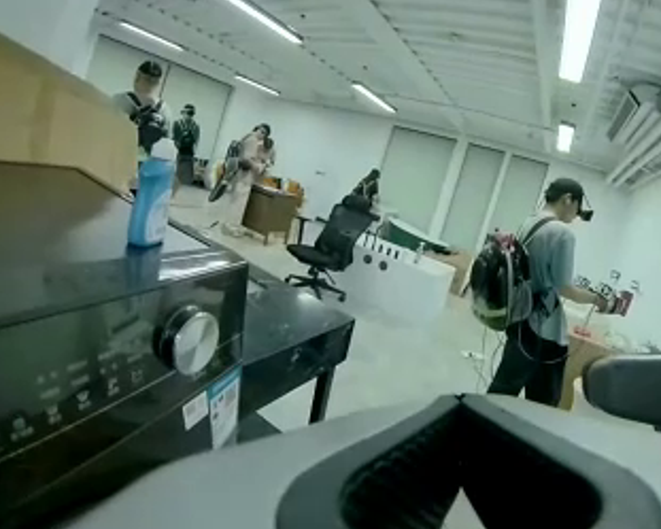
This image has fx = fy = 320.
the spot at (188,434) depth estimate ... 0.36 m.
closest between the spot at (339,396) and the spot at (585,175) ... The spot at (339,396).
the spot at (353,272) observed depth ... 3.50 m.
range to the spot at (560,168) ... 3.56 m.
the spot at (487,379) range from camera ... 2.33 m.
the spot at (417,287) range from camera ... 3.22 m.
